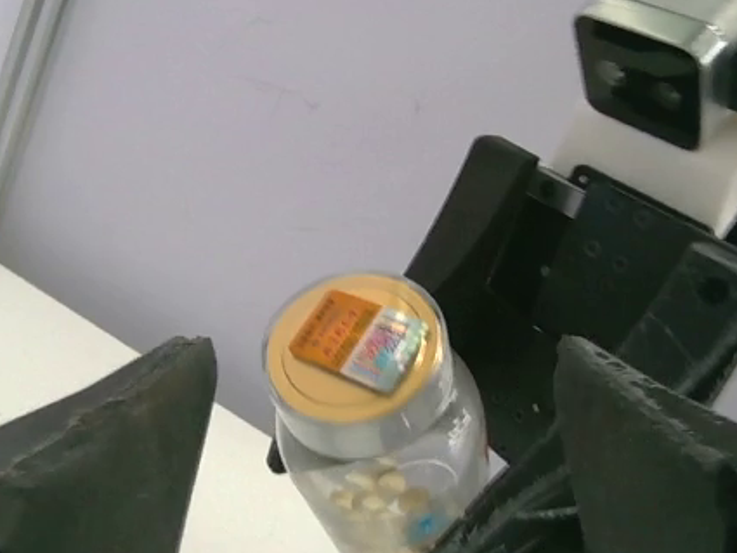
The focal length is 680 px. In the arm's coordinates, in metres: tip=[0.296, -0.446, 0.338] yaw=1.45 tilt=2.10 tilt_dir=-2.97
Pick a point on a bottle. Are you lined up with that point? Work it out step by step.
Bottle: at (382, 435)
Spot straight below the gripper: (380, 352)
Gap right in the image ≈ 0.004 m
Gap up in the image ≈ -0.020 m
Image right, in the arm's axes = (cos(yaw), sin(yaw)) = (cos(1.45), sin(1.45)) = (0.121, 0.993)
Image up, in the arm's axes = (-sin(yaw), cos(yaw)) = (-0.993, 0.121)
Move = gap right * image right + gap up * image up = 0.004 * (0.121, 0.993) + (-0.020) * (-0.993, 0.121) = (0.020, 0.002) m
New position = tip + move = (0.296, -0.446) + (0.020, 0.002) = (0.316, -0.444) m
Length of the move = sqrt(0.020^2 + 0.002^2) = 0.02010 m
Lined up (within 0.02 m)? 0.02010 >= 0.02, so no
